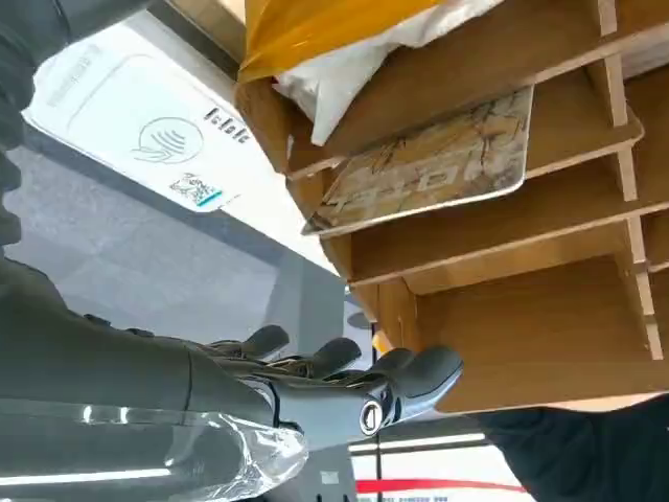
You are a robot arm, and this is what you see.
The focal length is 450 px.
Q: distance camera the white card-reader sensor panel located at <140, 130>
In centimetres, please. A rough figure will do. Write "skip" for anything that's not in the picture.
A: 20 cm.
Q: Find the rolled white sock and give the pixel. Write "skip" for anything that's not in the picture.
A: skip
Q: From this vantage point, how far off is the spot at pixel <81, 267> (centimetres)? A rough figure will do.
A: Roughly 204 cm from the viewpoint.
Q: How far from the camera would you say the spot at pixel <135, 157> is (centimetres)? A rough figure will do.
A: 22 cm or so.
